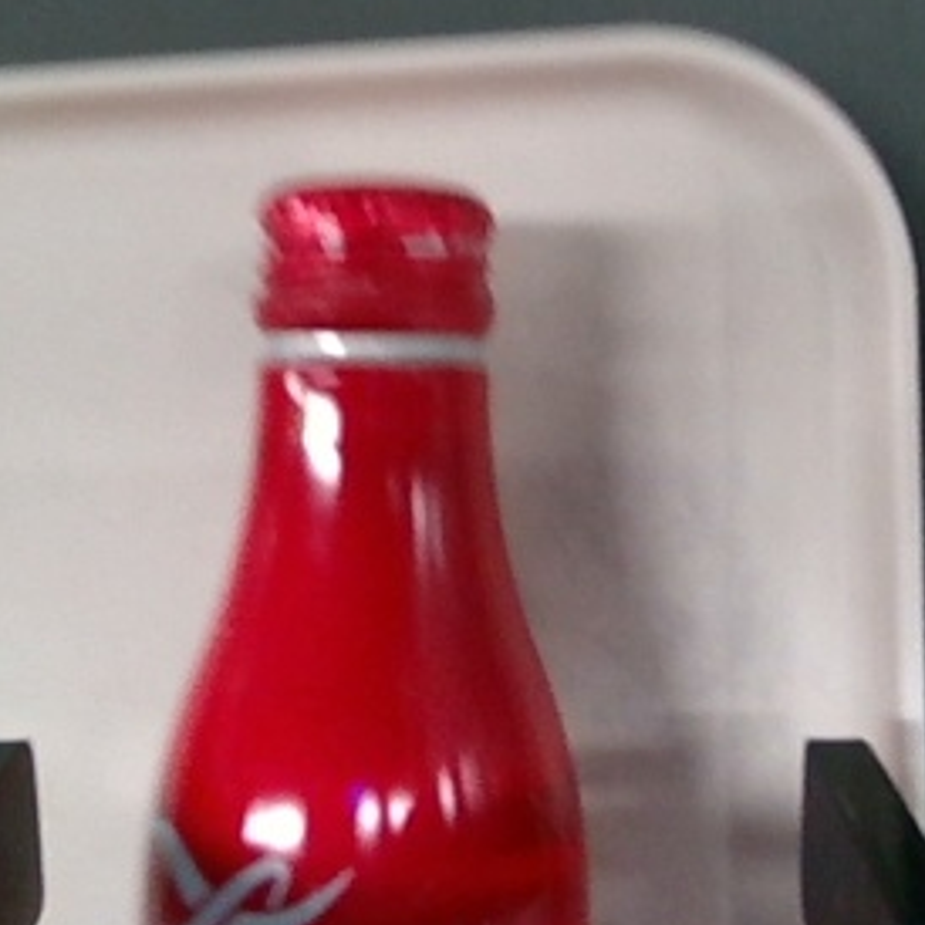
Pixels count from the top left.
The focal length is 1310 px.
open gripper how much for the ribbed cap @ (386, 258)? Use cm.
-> 1.8 centimeters
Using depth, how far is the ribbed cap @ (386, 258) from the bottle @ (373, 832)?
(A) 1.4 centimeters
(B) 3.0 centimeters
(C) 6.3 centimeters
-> C
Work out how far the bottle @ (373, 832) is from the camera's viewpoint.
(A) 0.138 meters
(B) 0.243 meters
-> A
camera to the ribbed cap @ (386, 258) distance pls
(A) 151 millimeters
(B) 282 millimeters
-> A
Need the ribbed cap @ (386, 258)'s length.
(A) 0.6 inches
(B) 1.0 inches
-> B
